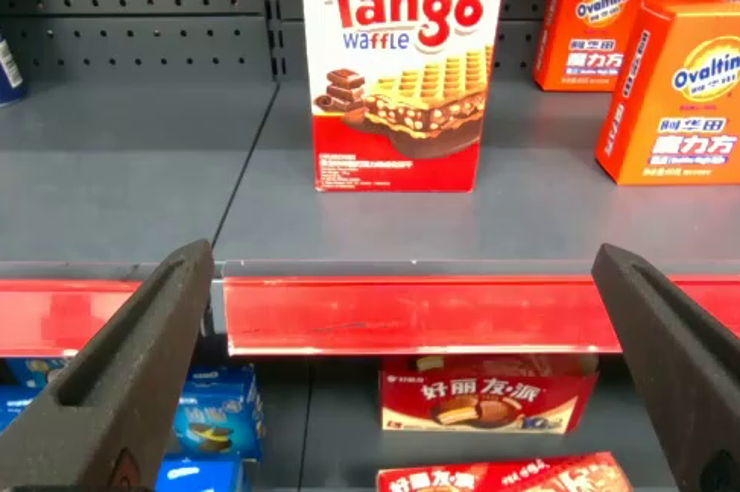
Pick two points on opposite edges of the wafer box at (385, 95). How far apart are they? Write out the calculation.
True span: about 9.9 cm
Edges: (310, 95), (488, 95)
Span in the image = 488 - 310 = 178 px
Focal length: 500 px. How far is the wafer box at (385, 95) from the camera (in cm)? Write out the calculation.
Depth = focal length * true span / span in the image = 500 * 9.9 / 178 = 27.8 cm
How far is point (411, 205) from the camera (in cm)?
30.3
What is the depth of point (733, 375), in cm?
8.6
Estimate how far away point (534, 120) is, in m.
0.405
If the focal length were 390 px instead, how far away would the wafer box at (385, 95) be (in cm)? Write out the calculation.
Depth = focal length * true span / span in the image = 390 * 9.9 / 178 = 21.7 cm
